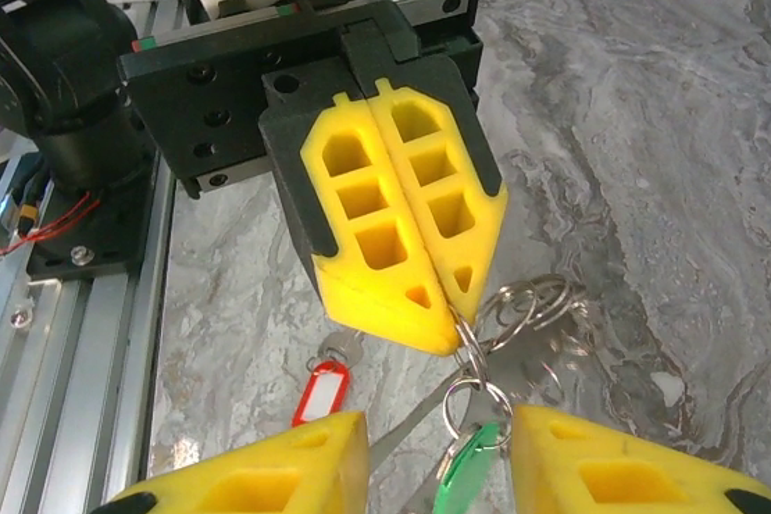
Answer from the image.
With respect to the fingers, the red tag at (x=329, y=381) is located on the left.
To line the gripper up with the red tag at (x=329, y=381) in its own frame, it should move 2.4 inches left and 5.4 inches down.
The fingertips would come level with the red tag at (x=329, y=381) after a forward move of 6.8 inches.
